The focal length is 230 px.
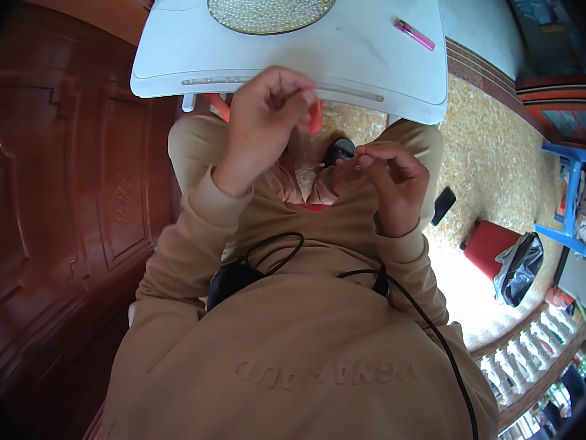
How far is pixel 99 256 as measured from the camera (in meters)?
0.440

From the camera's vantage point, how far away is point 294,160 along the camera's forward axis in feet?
2.647

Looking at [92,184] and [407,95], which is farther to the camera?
[92,184]

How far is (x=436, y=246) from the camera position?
88.7 cm

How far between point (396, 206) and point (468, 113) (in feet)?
3.227

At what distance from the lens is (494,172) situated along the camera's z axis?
772mm

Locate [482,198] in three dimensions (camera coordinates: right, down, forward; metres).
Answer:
(0.948, -0.102, 0.817)

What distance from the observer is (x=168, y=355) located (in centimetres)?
16.2

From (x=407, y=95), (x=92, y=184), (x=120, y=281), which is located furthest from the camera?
(x=120, y=281)

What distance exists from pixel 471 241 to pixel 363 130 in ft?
2.438

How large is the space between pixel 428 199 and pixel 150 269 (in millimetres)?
495

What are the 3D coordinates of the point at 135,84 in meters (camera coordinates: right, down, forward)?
(-0.301, -0.257, 0.291)

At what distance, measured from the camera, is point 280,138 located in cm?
20.3

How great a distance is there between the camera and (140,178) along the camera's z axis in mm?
605

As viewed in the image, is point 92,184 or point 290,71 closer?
point 290,71

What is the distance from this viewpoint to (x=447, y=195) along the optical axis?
82.0 centimetres

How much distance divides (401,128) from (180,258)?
1.494ft

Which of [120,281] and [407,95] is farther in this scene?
[120,281]

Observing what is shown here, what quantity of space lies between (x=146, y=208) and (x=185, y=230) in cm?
60.6

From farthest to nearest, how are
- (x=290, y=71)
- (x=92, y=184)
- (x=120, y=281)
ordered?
(x=120, y=281), (x=92, y=184), (x=290, y=71)

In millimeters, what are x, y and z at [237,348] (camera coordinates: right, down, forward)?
(-56, 130, 194)

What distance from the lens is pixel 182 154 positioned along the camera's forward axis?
1.271 feet

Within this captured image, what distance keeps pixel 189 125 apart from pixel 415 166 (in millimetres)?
390
